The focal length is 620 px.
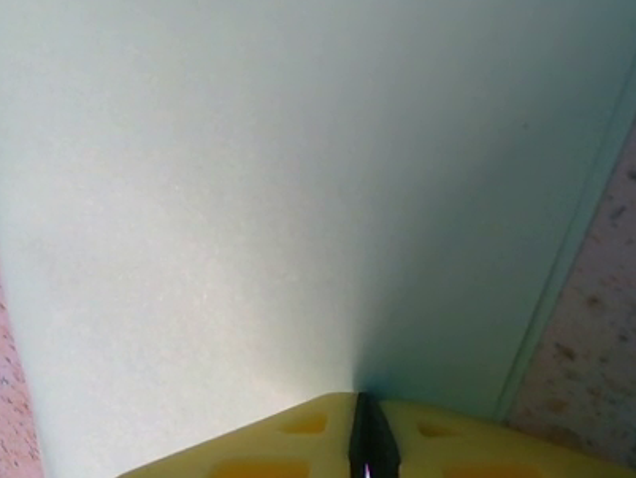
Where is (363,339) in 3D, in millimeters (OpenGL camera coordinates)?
(6, -14, -86)

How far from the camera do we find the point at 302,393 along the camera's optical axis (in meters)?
0.101

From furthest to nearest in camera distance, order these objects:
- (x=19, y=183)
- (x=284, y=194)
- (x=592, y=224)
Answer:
(x=19, y=183), (x=284, y=194), (x=592, y=224)

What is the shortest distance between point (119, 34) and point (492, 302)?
62mm

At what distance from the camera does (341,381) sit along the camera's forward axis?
0.307ft

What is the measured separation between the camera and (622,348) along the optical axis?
0.209 feet

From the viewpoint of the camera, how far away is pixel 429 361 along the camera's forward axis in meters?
0.081

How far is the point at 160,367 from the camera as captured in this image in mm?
124

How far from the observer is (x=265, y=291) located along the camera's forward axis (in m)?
0.094

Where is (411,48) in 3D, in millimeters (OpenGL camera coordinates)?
(9, 19, -61)

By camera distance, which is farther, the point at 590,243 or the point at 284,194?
the point at 284,194

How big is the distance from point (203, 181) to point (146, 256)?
0.081ft

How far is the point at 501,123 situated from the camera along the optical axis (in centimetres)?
5.9

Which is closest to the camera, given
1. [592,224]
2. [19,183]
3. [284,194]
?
[592,224]

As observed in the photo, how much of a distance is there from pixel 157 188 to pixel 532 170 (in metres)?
0.060

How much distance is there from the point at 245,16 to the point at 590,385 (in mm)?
58

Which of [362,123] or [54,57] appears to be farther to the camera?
[54,57]

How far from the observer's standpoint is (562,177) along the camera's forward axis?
58 millimetres

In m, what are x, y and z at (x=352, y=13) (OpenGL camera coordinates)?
(0.004, 0.024, -0.064)

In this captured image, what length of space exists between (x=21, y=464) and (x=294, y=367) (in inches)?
6.31

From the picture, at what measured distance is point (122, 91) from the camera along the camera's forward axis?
92 mm

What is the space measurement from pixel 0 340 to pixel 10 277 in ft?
0.116

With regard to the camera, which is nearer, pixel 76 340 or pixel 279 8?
pixel 279 8
